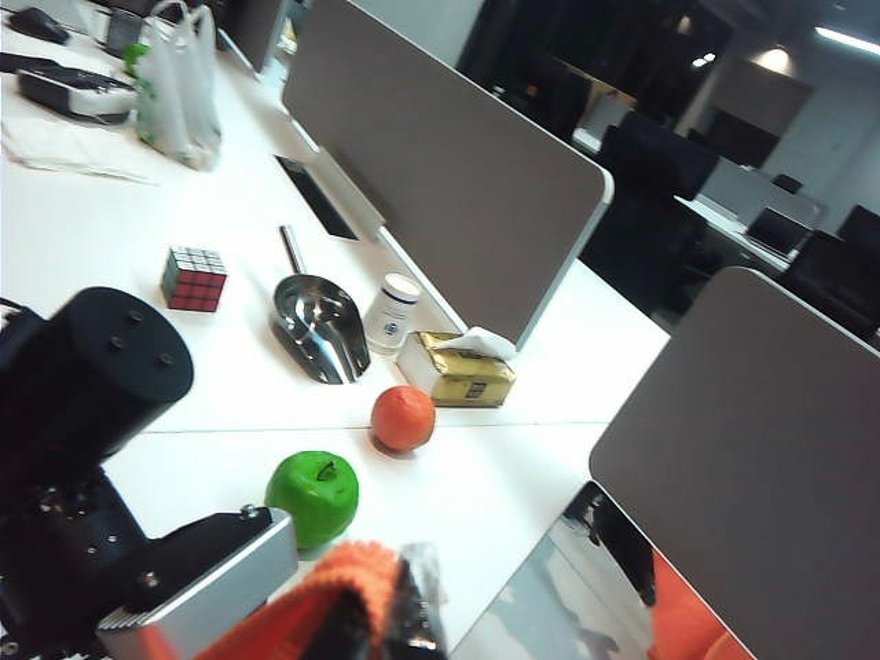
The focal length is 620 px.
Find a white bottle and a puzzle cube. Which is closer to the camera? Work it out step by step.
White bottle: pixel (396, 310), depth ≈ 86.1 cm
Puzzle cube: pixel (194, 279), depth ≈ 75.2 cm
Depths: 75.2 < 86.1
Closer: puzzle cube
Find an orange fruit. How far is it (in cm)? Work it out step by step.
Pixel: (402, 417)
Opposite edges: (403, 385), (403, 454)
Span in pixels = 454 − 385 = 69 px
Real span ≈ 7.7 cm
Distance from the camera = focal length × real span ÷ span in pixels = 620 × 7.7 ÷ 69 = 69.2 cm
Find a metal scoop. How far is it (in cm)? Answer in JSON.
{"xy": [319, 329], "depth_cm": 81.1}
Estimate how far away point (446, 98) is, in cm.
111.8
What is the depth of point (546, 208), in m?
0.902
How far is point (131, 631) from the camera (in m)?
0.196
